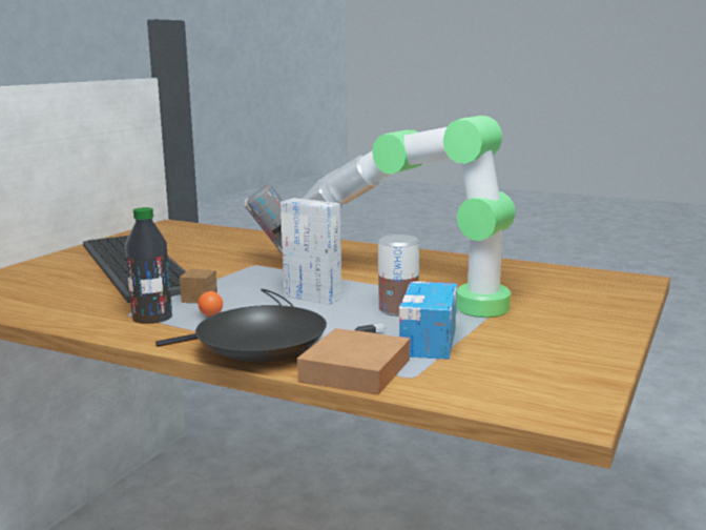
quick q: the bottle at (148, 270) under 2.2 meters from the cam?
yes

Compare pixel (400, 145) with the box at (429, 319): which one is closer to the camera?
the box at (429, 319)

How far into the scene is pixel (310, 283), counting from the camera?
1.31 meters

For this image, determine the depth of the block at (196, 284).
1.31 meters

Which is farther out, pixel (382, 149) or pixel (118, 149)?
pixel (118, 149)

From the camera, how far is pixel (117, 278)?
1.42 meters

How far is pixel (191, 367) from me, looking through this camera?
1.08 meters

